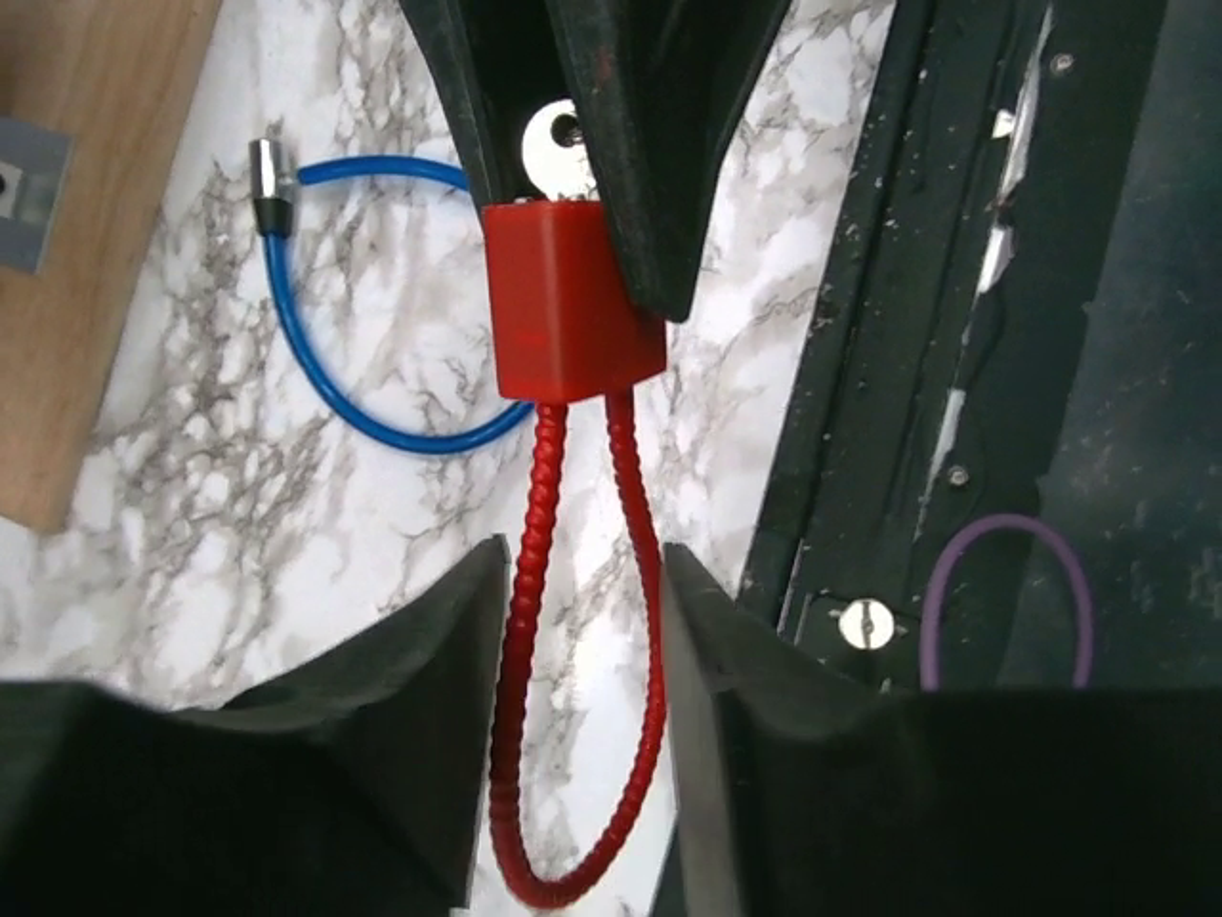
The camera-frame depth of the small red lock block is 11.4 cm.
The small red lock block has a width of 2.2 cm.
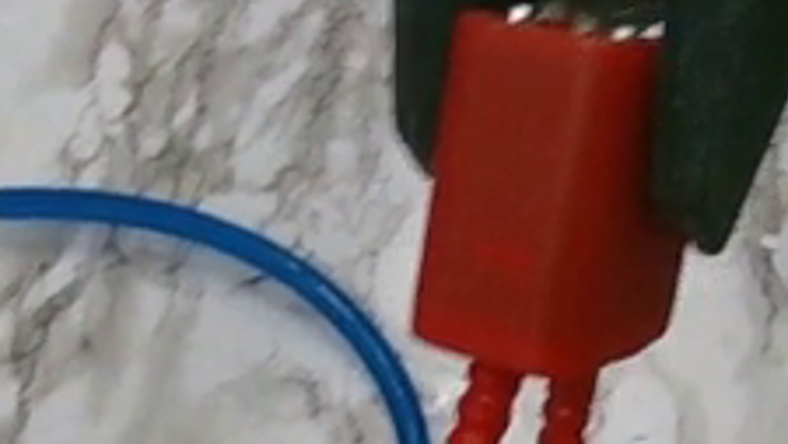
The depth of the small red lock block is 11.8 cm.
